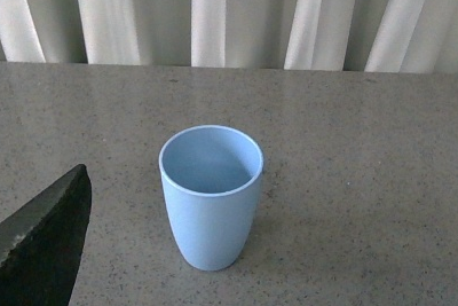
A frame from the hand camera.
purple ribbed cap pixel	Not in frame.
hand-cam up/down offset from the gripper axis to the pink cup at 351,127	Can't see any pink cup.
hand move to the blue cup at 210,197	Left by 3 centimetres, then down by 15 centimetres, then forward by 15 centimetres.
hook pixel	Not in view.
